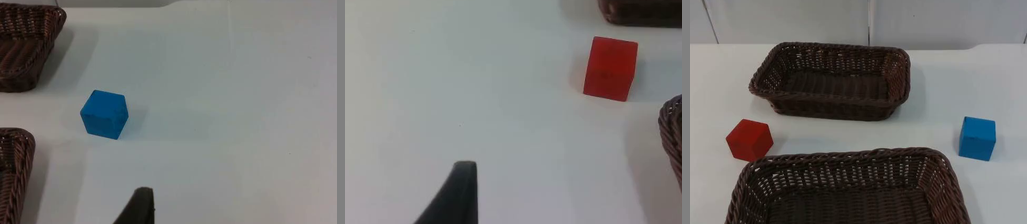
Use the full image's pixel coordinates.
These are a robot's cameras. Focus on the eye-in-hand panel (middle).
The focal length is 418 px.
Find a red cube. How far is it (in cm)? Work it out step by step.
Pixel: (610, 68)
Edge pixels: (606, 97), (615, 39)
Span in pixels = sqrt((615 - 606)^2 + (97 - 39)^2) = 59 px
Real span ≈ 6.7 cm
Distance from the camera = focal length * real span / span in pixels = 418 * 6.7 / 59 = 47.5 cm
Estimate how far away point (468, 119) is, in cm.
47.7
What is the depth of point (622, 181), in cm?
41.6
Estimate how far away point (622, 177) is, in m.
0.42
